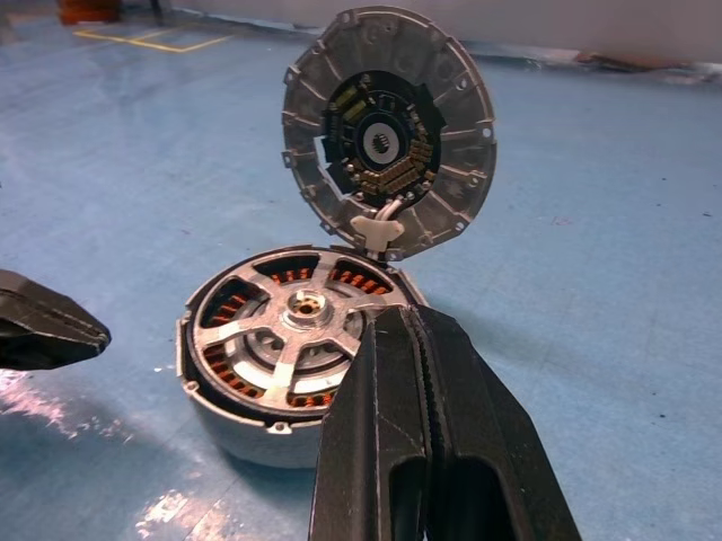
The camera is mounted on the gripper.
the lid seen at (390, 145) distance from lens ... 17.1 cm.
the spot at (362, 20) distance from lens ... 14.9 cm.
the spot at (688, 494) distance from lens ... 15.9 cm.
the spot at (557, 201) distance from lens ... 30.4 cm.
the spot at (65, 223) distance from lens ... 29.6 cm.
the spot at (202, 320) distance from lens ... 16.2 cm.
